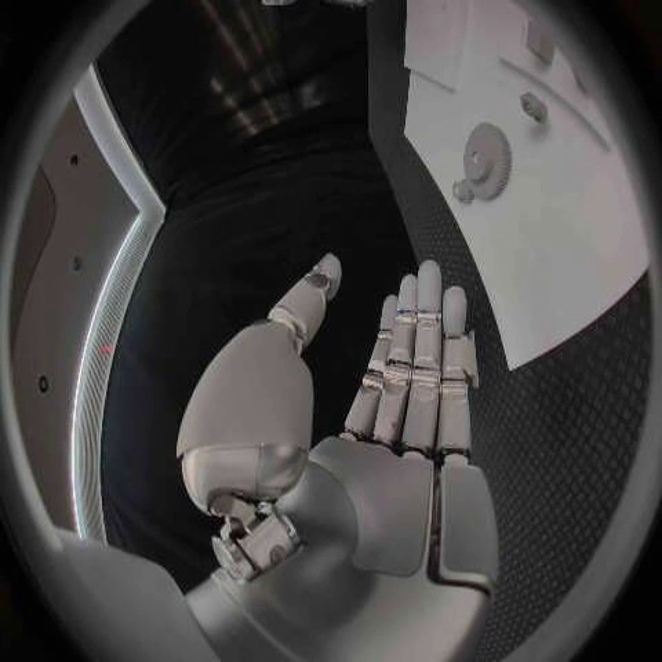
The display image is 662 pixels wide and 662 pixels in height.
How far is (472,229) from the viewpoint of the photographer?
16.7 cm

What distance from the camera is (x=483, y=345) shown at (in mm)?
175

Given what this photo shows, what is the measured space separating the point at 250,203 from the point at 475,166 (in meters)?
1.121

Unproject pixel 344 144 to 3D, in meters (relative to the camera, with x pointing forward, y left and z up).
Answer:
(1.002, -0.064, 0.978)

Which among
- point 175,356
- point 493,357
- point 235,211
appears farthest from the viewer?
point 235,211

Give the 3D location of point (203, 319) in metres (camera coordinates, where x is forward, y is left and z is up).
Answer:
(0.731, 0.586, 0.046)

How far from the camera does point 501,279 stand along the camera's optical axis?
0.136 metres

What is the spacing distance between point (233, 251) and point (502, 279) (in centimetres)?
100.1

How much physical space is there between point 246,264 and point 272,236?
16.6 centimetres

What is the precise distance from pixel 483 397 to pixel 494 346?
53mm

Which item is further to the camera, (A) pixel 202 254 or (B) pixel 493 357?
(A) pixel 202 254

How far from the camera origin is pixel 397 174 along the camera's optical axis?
1.211 feet

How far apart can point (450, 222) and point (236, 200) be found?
3.847 ft

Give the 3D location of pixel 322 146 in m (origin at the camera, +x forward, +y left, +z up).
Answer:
(1.008, 0.079, 0.964)

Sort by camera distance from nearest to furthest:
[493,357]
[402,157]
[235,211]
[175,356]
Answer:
1. [493,357]
2. [402,157]
3. [175,356]
4. [235,211]

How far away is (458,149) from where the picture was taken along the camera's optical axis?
0.152 m

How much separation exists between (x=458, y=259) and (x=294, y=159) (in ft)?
4.039

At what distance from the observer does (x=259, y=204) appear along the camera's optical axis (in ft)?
3.026

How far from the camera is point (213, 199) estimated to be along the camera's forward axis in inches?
38.85

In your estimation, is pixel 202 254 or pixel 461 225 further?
pixel 202 254

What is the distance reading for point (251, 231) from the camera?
868 mm

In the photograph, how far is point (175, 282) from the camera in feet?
2.669

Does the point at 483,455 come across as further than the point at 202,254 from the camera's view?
No
